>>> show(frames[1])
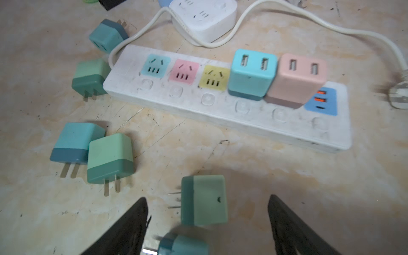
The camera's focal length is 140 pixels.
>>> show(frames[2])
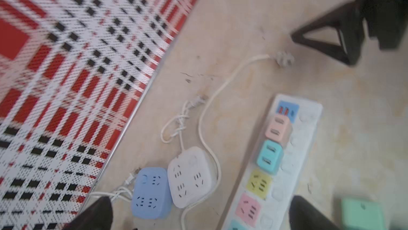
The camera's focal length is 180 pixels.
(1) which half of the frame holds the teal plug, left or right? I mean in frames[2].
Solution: right
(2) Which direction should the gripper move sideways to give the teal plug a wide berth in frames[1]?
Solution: right
